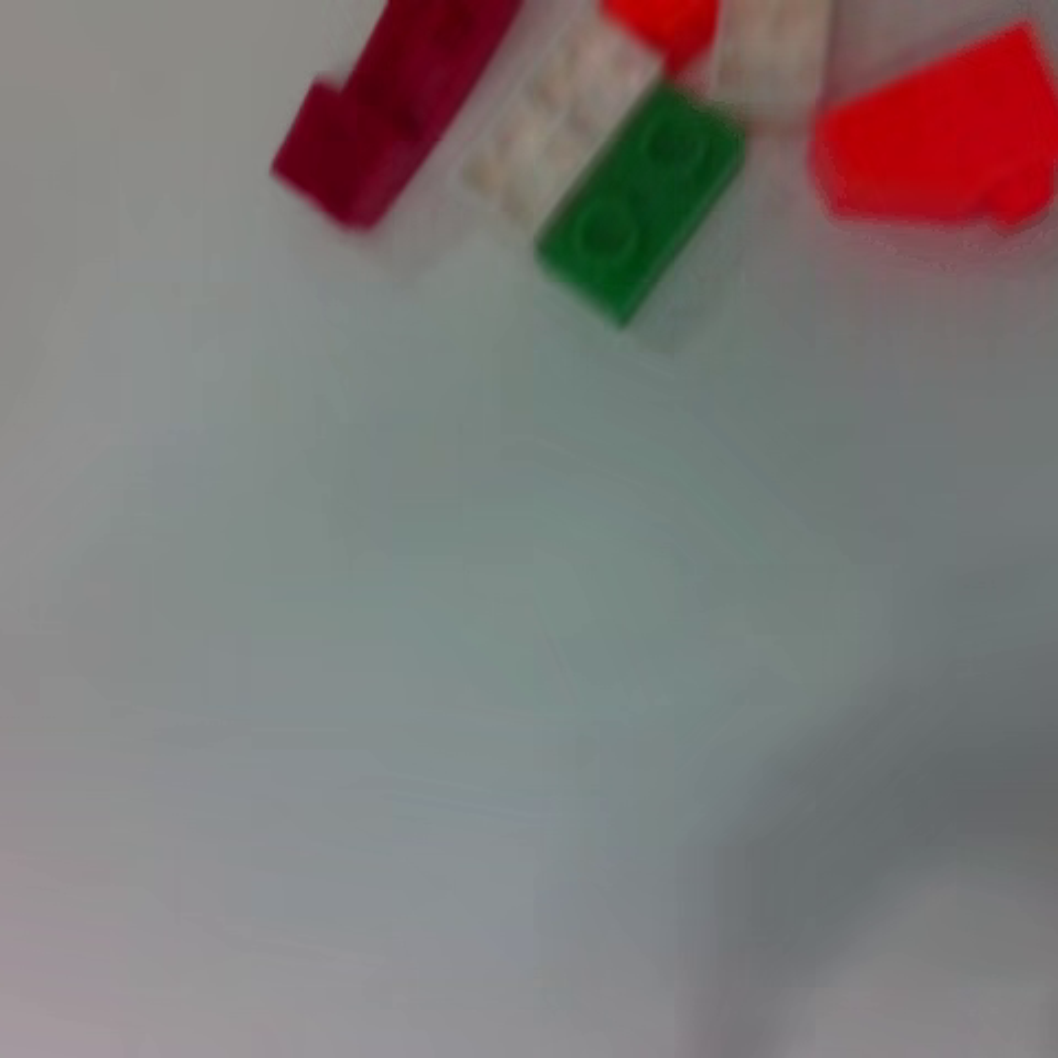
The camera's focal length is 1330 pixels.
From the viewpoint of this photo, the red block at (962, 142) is 19 centimeters away.
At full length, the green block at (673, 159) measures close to 3 centimeters.
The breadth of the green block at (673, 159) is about 2 centimeters.
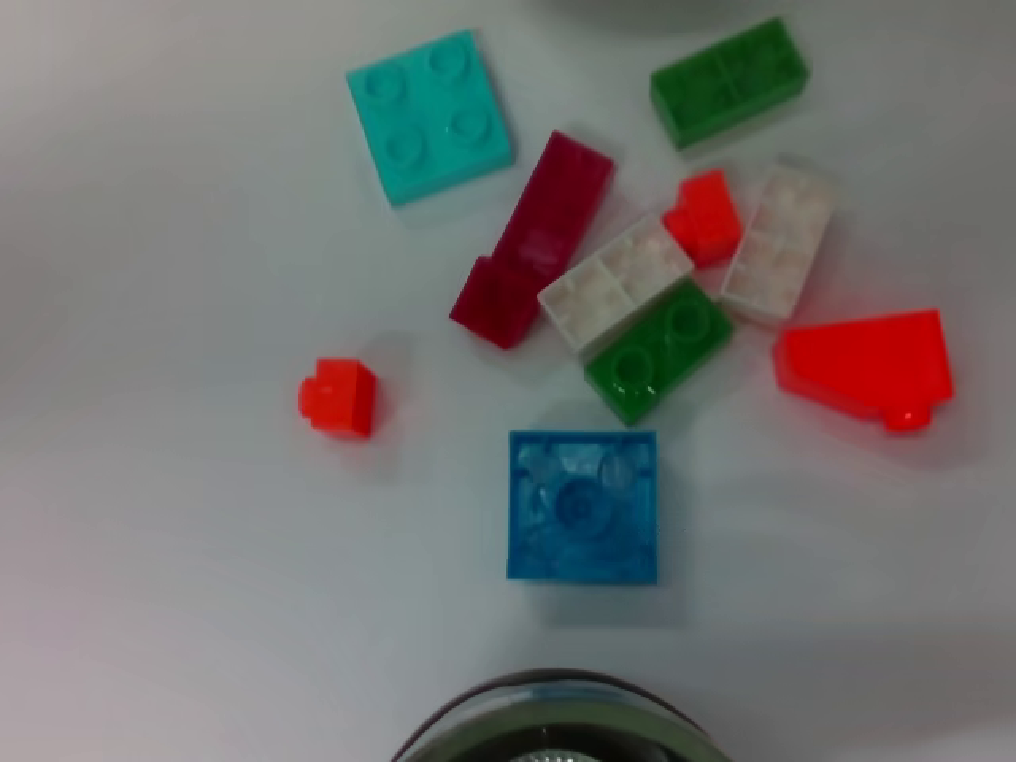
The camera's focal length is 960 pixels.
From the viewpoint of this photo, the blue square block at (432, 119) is 22 centimeters away.
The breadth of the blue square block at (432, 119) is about 3 centimeters.
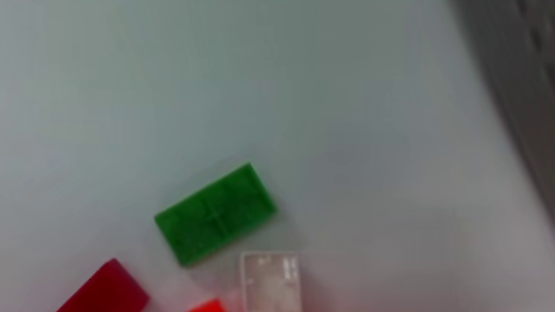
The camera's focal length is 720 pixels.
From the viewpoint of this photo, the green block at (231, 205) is 21 centimeters away.
